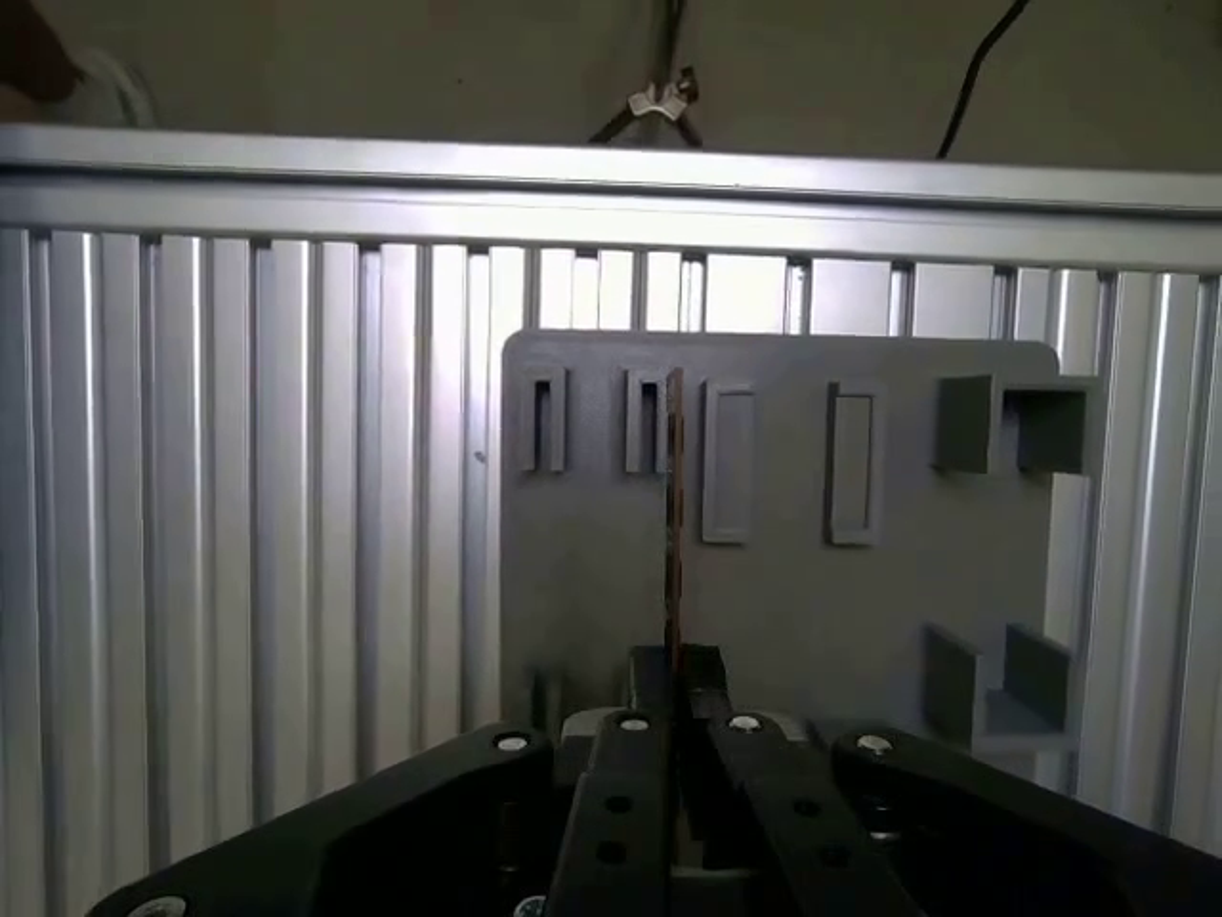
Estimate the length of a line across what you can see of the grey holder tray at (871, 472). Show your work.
Actual size ≈ 20.6 cm
Edge pixels: (502, 532), (1046, 548)
Apparent size = √((1046 − 502)² + (548 − 532)²) = 544 px
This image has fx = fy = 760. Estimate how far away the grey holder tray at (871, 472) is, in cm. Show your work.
Depth = focal length × actual size / apparent size = 760 × 20.6 / 544 = 28.8 cm
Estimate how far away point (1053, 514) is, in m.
0.289
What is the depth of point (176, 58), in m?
0.996
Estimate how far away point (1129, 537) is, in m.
0.292
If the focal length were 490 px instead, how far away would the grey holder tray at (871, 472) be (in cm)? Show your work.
Depth = focal length × actual size / apparent size = 490 × 20.6 / 544 = 18.6 cm
